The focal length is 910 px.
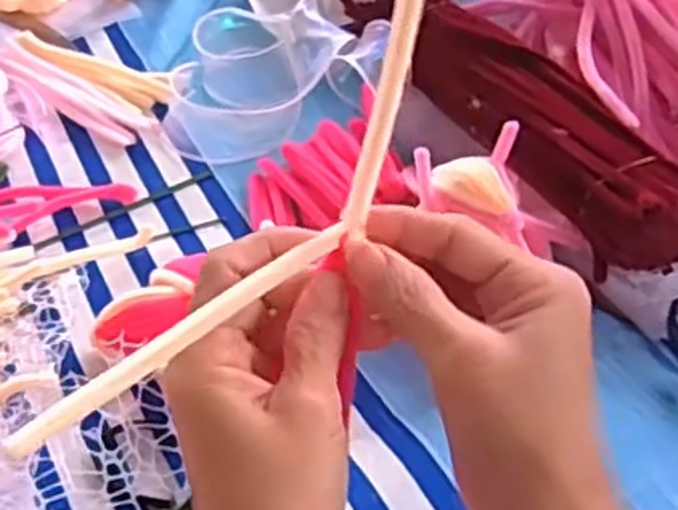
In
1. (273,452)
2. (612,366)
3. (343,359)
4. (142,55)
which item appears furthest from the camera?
(142,55)

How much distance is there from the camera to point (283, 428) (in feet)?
0.924

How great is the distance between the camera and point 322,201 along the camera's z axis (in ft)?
1.746

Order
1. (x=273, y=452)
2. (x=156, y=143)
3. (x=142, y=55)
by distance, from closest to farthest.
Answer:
(x=273, y=452) < (x=156, y=143) < (x=142, y=55)

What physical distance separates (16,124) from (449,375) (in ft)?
1.396

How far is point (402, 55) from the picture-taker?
0.290 m

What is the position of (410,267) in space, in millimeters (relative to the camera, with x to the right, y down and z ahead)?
(24, 4, 308)

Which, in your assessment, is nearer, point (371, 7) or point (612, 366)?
point (612, 366)

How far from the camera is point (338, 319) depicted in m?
0.313

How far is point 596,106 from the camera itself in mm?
503

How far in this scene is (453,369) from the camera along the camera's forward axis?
0.951ft

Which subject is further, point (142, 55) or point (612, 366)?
point (142, 55)

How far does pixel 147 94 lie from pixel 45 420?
0.412 meters

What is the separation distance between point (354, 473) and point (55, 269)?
0.205 meters

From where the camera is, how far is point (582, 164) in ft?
1.544

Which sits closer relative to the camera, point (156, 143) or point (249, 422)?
point (249, 422)

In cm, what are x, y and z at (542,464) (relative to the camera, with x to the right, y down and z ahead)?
(6.1, 6.3, 28.0)

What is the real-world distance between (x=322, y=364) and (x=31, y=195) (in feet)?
1.093

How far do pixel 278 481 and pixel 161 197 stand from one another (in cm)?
32.1

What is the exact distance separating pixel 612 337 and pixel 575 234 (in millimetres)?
58

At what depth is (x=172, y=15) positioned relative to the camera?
718mm

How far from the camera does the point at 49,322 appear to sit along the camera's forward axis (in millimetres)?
489

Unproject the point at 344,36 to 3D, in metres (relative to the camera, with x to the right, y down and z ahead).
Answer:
(0.004, -0.149, 0.612)
